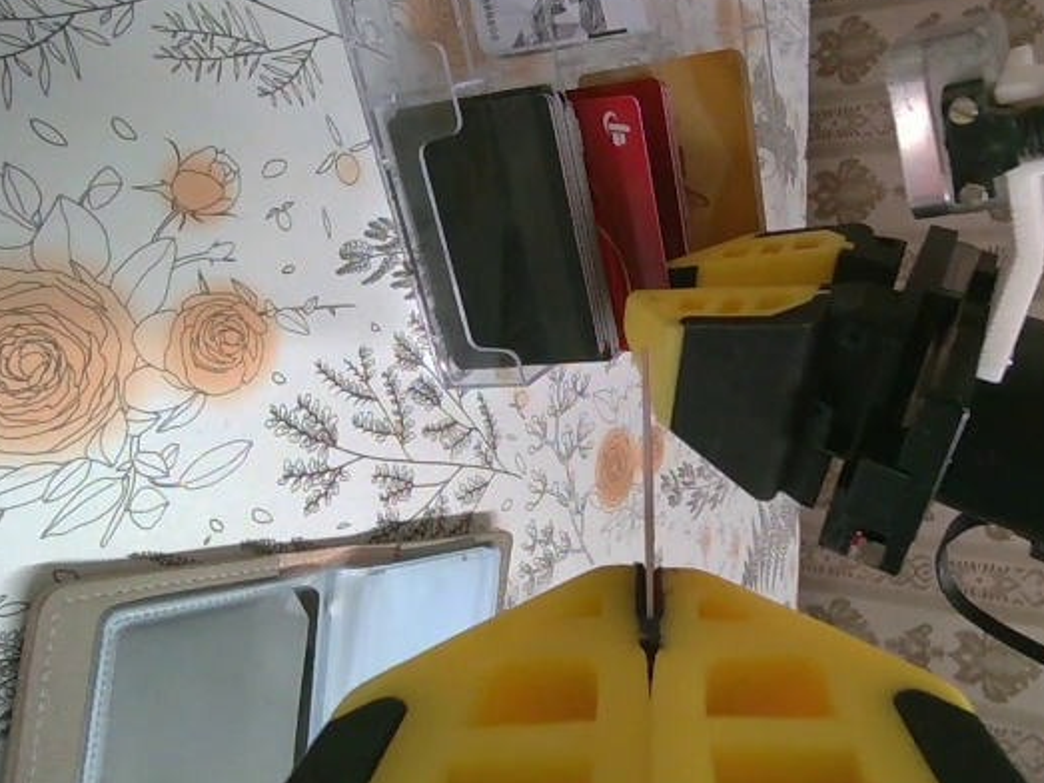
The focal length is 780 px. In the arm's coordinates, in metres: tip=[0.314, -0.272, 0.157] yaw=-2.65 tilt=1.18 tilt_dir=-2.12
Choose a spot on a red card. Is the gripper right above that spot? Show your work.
Red card: pixel (647, 90)
Going straight down, the gripper lands at: (19, 510)
Error right in the image ≈ 0.134 m
Error up in the image ≈ 0.111 m
Image right, in the arm's axes = (cos(yaw), sin(yaw)) = (cos(-2.65), sin(-2.65)) = (-0.882, -0.472)
Image up, in the arm's axes = (-sin(yaw), cos(yaw)) = (0.472, -0.882)
Move = error right × image right + error up × image up = 0.134 × (-0.882, -0.472) + 0.111 × (0.472, -0.882) = (-0.066, -0.161) m
New position = tip + move = (0.314, -0.272) + (-0.066, -0.161) = (0.248, -0.433) m
Distance to move = √((-0.066)² + (-0.161)²) = 0.174 m
Lined up (within 0.02 m)? 0.174 ≥ 0.02, so no
